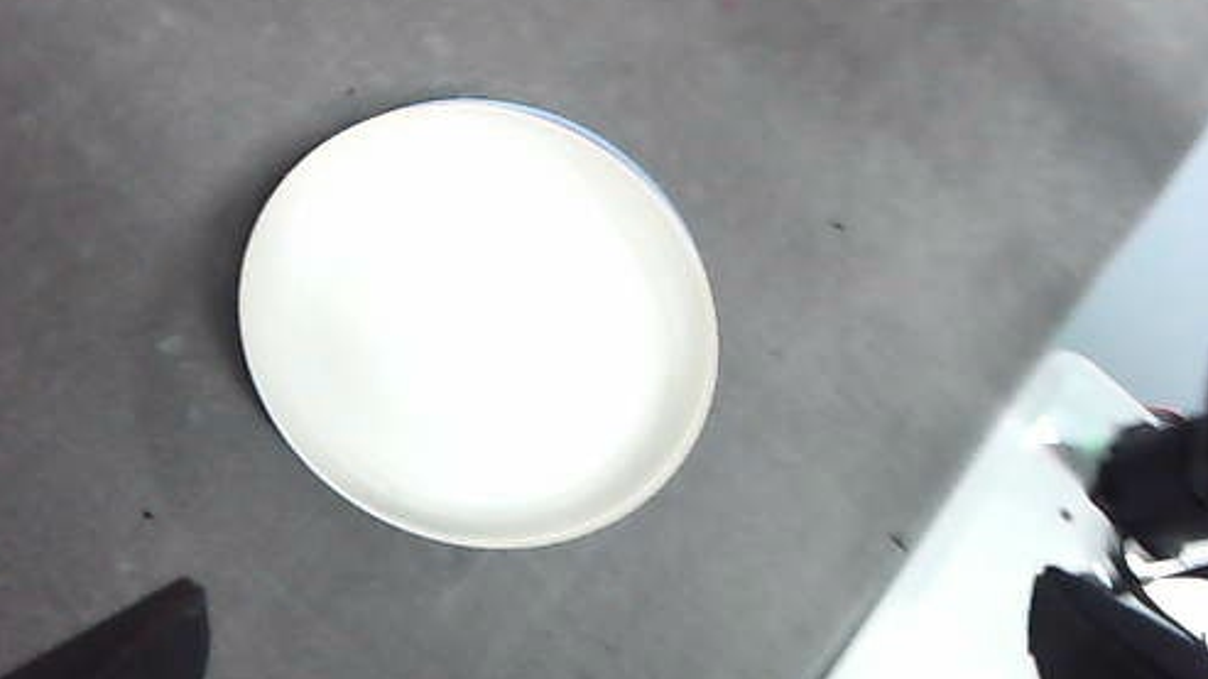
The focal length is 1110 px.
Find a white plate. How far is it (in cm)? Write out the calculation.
Location: (476, 319)
Edges: (238, 323), (716, 323)
Span in the image = 716 - 238 = 478 px
True span ≈ 20.6 cm
Depth = focal length · true span / span in the image = 1110 · 20.6 / 478 = 47.8 cm
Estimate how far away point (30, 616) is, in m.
0.413
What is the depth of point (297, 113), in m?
0.506
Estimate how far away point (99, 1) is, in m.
0.493
